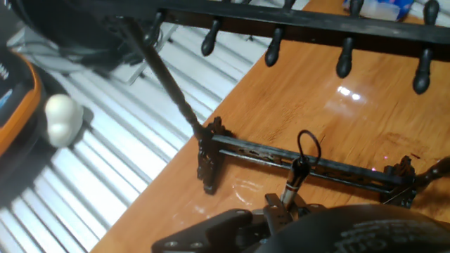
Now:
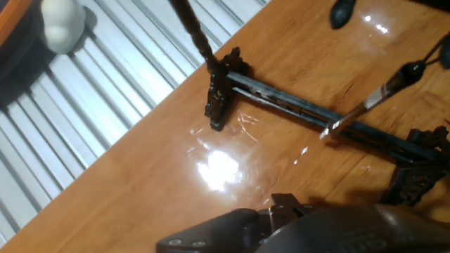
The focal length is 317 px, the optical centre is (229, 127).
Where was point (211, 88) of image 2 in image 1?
[200, 152]
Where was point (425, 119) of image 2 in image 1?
[394, 156]
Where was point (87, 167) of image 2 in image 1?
[89, 250]
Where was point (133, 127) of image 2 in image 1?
[132, 204]
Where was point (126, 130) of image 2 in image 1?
[126, 208]
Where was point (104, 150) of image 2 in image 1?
[105, 231]
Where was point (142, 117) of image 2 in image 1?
[140, 193]
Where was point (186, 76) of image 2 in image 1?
[178, 150]
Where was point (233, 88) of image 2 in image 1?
[220, 151]
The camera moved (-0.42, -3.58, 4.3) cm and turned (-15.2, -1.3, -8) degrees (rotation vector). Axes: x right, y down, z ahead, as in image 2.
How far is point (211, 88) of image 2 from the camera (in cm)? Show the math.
Same point in image 1: (200, 152)
Lens distortion: small
With the camera's turn undone = (200, 152) rotated by (15.2, 1.3, 8) degrees = (210, 64)
Shift in y = 64 − 88 = -24 px
Pixels from centre = 64 − 127 = -63 px
Depth = (focal length × move down − pixels from centre × move ahead) ÷ shift = (317 × (-3.58) − (-63) × 4.3) ÷ (-24) = (-1134.86 − (-270.9)) ÷ (-24) = -863.96 ÷ (-24) = 36.0 cm
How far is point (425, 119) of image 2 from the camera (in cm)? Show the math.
Same point in image 1: (394, 156)
Lens distortion: small
With the camera's turn undone = (394, 156) rotated by (15.2, 1.3, 8) degrees = (404, 95)
Shift in y = 95 − 119 = -24 px
Pixels from centre = 95 − 127 = -32 px
Depth = (focal length × move down − pixels from centre × move ahead) ÷ shift = (317 × (-3.58) − (-32) × 4.3) ÷ (-24) = (-1134.86 − (-137.6)) ÷ (-24) = -997.26 ÷ (-24) = 41.6 cm
